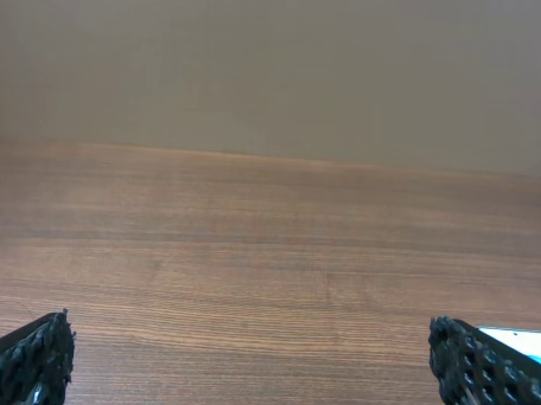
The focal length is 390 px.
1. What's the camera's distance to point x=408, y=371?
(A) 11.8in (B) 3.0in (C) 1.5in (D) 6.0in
A
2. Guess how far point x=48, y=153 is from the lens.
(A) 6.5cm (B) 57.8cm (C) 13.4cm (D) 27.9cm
B
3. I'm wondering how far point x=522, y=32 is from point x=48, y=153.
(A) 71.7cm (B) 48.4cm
A
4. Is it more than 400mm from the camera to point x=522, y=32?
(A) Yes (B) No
A
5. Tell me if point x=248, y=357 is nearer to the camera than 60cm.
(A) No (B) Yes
B
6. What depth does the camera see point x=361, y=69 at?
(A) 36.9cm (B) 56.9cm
B
